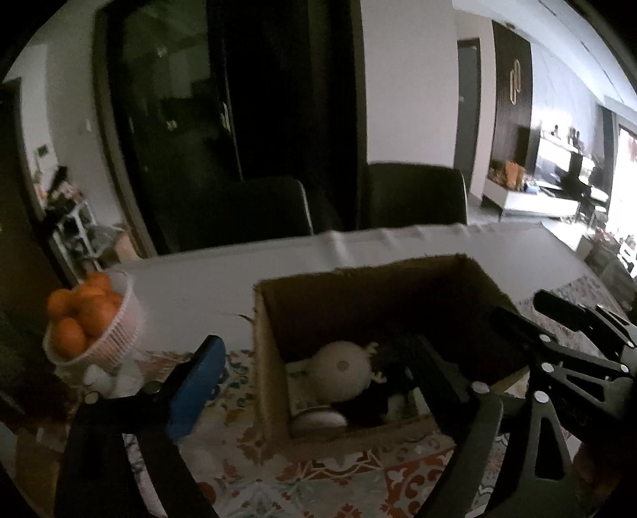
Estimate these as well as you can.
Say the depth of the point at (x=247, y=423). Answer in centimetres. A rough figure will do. About 25cm
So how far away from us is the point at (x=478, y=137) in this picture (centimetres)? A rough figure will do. About 202cm
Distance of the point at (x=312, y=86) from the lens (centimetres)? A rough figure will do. About 111cm
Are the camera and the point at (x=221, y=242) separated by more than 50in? No
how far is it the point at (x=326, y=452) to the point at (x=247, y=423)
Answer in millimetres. About 125mm
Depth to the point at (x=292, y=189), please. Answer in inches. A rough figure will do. About 23in
